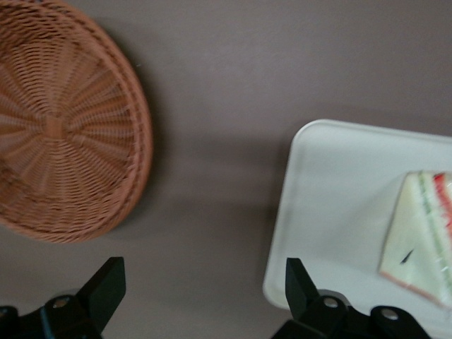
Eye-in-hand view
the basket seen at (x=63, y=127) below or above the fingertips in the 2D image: above
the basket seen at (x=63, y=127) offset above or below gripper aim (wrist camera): 7.9 cm up
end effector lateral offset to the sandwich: 25.5 cm to the right
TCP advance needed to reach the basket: 21.4 cm
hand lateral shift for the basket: 20.4 cm to the left
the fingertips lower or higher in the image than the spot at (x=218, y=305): higher
